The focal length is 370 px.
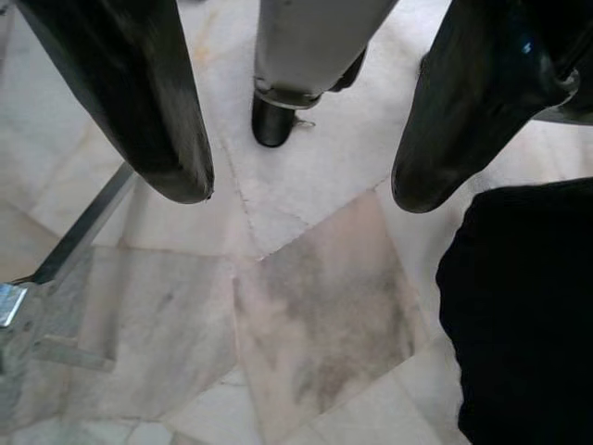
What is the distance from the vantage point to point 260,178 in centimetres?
64.0

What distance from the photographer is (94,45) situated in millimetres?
75

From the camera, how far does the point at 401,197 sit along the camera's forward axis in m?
0.10

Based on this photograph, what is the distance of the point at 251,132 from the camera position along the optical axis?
2.074 feet

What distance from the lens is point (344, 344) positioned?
26.62 inches

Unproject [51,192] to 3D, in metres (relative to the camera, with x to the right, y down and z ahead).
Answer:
(-0.409, -0.059, 0.616)

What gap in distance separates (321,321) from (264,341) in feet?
0.36

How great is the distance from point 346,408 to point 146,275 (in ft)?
1.43

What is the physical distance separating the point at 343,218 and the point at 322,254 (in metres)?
0.07

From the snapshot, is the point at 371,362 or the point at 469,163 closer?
the point at 469,163

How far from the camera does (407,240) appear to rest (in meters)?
0.67

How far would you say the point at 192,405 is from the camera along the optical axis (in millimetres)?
662

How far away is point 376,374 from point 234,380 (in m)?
0.26

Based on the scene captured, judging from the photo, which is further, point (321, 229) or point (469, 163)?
point (321, 229)

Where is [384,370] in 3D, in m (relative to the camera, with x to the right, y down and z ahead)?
(0.161, 0.264, 0.687)

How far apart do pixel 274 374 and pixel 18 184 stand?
0.54 metres

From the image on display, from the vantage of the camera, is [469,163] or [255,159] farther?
[255,159]

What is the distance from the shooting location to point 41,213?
2.026 feet

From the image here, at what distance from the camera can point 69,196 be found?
0.62 m

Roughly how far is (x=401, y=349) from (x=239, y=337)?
0.30 metres

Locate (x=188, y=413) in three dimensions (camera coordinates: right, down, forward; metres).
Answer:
(-0.194, 0.334, 0.663)
